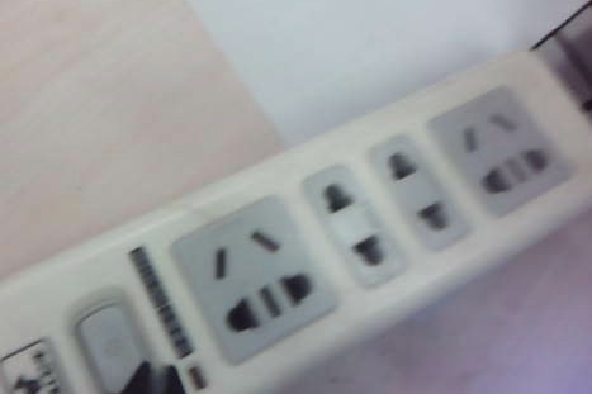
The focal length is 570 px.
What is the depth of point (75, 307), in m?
0.140
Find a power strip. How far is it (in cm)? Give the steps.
Location: (306, 257)
Opposite edges: (244, 173), (328, 357)
Span in pixels = √((328 − 244)² + (357 − 173)²) = 202 px
True span ≈ 5.2 cm
Distance from the camera = focal length × true span / span in pixels = 570 × 5.2 / 202 = 14.7 cm
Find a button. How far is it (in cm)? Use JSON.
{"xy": [108, 341], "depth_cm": 13.8}
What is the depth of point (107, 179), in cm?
19.1
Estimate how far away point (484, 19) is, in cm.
24.1
